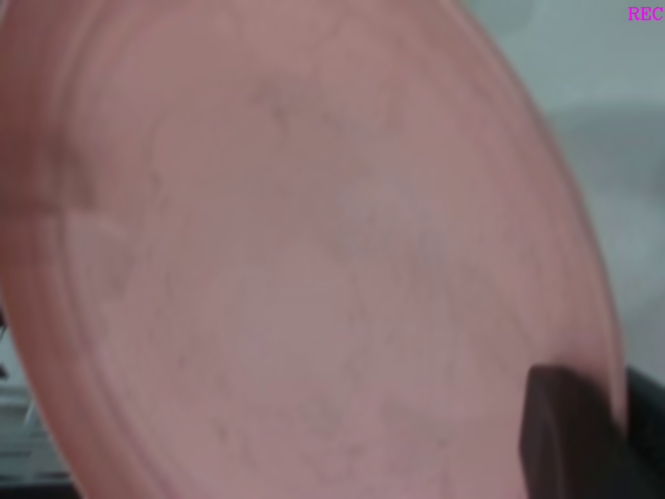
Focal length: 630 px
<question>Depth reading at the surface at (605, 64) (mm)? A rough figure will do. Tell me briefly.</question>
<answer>250mm from the camera.</answer>
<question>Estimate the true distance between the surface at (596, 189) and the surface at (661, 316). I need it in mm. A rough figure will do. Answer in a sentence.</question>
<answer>They're about 54mm apart.</answer>
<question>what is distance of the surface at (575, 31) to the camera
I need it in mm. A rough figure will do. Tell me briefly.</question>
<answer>About 263mm.</answer>
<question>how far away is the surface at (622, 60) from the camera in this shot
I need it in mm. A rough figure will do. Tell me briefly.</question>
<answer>Roughly 244mm from the viewpoint.</answer>
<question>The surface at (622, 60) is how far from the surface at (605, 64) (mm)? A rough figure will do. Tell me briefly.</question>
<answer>Around 7mm, point to point.</answer>
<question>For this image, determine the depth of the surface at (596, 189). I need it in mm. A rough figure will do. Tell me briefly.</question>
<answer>About 244mm.</answer>
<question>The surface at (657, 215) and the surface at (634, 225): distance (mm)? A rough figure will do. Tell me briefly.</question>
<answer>Roughly 8mm.</answer>
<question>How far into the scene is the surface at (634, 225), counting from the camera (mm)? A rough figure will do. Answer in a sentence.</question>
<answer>It's about 231mm away.</answer>
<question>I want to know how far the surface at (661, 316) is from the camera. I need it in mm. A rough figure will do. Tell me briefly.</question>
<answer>Somewhere near 219mm.</answer>
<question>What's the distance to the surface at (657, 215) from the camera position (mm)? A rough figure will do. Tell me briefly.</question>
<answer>225mm or so.</answer>
